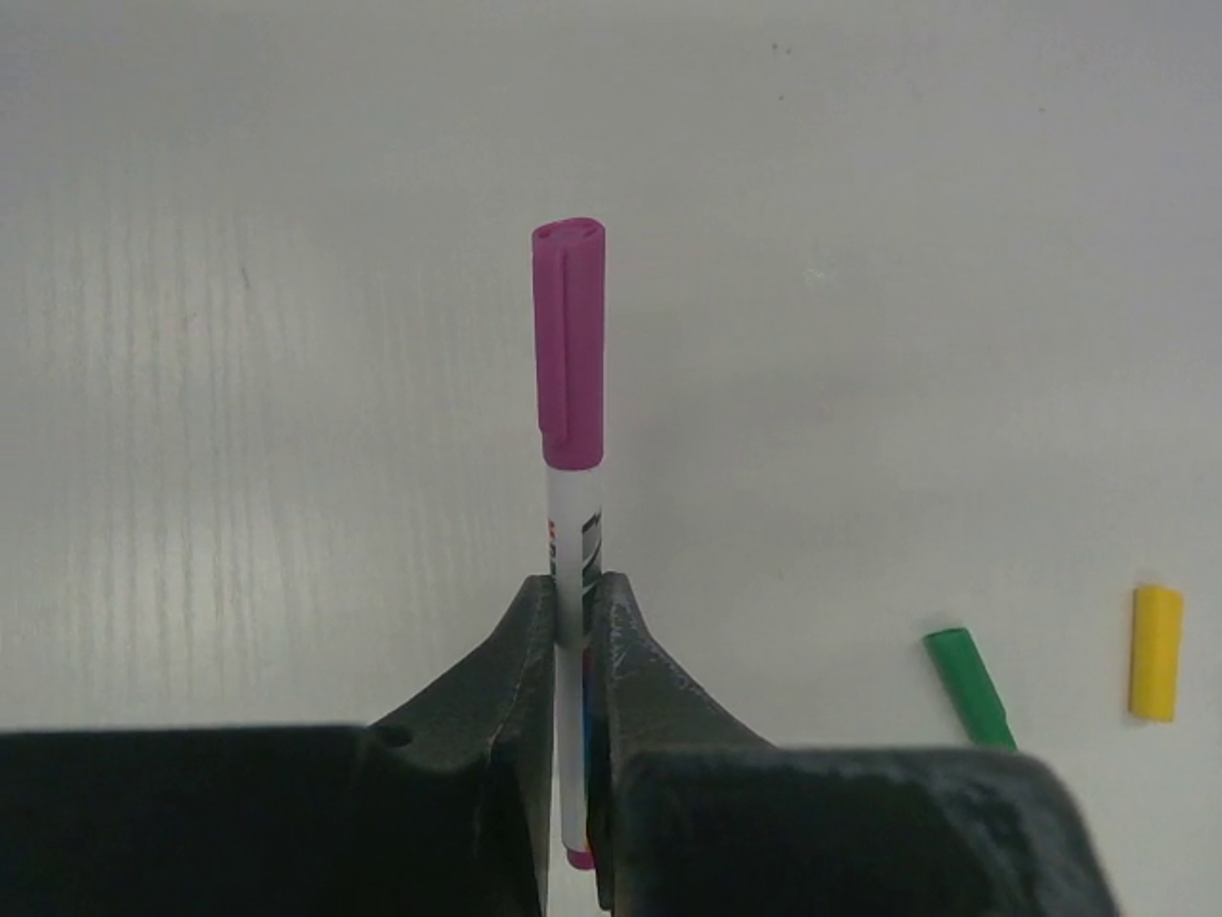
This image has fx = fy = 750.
Which sideways nudge to the yellow cap at pixel (1156, 602) is the risky one with the green cap at pixel (951, 648) nearby, right or left from the camera's view?
left
Suppose a person claims the green cap at pixel (951, 648) is closer to the lens than the purple cap at pixel (569, 247). Is that person wrong or right?
wrong
After img = np.fliplr(img), which side of the green cap at pixel (951, 648) is the yellow cap at pixel (1156, 602) on, left or right?
left
Suppose a depth sensor read the purple cap at pixel (569, 247) as exactly as far away as the yellow cap at pixel (1156, 602), and the reading for the yellow cap at pixel (1156, 602) was accurate. Was the reading for the purple cap at pixel (569, 247) too low or too high?
too high
